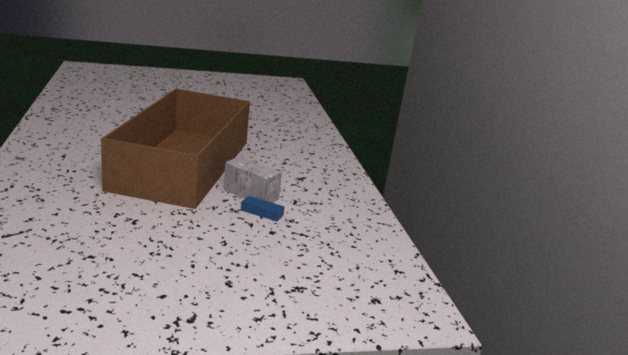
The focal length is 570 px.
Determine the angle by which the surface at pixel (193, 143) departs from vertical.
About 90°

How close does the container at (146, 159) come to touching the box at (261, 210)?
About 2.4 in

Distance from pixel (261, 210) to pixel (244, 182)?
About 2.5 in

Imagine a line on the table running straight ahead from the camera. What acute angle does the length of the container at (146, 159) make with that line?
About 6°

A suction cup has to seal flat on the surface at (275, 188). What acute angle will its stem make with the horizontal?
About 0°

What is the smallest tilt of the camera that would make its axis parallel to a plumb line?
About 66°

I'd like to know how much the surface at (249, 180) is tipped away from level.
About 90°

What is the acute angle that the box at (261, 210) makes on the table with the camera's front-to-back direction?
About 72°

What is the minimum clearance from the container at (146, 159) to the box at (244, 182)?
About 0.7 in

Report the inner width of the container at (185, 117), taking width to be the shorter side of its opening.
About 5.2 in

